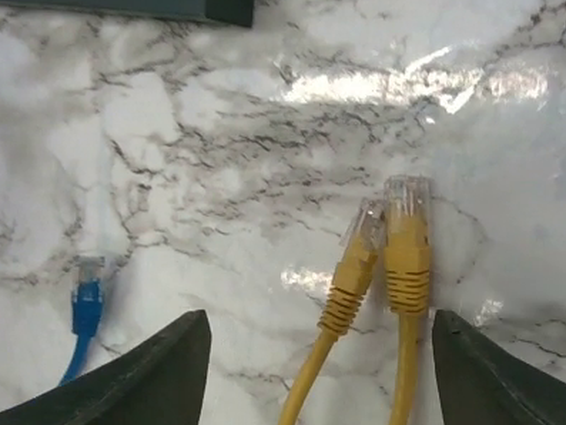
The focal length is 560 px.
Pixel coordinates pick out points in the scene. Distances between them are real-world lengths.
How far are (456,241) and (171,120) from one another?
0.124 metres

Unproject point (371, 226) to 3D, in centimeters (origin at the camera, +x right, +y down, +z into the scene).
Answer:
(2.9, 0.4, 17.9)

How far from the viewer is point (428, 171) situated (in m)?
0.172

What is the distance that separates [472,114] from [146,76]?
13.5 centimetres

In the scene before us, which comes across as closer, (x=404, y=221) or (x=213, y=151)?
(x=404, y=221)

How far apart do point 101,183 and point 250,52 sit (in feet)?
0.321

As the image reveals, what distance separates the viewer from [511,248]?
0.160 meters

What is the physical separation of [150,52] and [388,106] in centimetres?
10.6

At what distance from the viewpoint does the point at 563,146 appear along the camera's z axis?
0.149m

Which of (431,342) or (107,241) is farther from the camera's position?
(107,241)

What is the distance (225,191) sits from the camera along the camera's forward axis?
219mm

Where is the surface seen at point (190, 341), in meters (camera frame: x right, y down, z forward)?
(-0.021, 0.030, 0.131)

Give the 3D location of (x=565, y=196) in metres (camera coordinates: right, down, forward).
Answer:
(0.079, -0.005, 0.150)

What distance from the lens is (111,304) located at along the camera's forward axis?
0.267 m

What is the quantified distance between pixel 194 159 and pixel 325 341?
9.3 cm

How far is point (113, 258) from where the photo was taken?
26.2 centimetres

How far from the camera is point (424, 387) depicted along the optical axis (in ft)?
0.595

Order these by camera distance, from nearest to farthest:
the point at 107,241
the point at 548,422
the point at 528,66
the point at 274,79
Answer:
the point at 548,422, the point at 528,66, the point at 274,79, the point at 107,241

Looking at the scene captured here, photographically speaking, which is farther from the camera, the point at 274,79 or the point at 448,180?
the point at 274,79

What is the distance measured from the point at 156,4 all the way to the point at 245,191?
2.73 inches

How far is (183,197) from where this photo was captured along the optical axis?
232 millimetres

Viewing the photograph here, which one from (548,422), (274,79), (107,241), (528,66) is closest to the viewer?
(548,422)

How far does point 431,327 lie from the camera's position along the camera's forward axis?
0.583 ft
